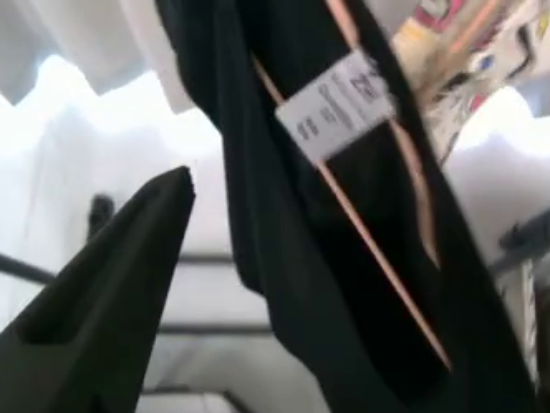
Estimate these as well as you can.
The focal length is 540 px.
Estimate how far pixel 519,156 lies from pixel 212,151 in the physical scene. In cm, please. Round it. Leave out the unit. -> 71
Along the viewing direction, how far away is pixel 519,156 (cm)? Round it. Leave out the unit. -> 118
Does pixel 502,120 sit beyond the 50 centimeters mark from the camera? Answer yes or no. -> Yes.
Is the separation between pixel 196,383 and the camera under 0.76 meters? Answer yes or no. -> No.
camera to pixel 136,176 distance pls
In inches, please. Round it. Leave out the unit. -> 48
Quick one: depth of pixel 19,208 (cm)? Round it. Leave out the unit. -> 120
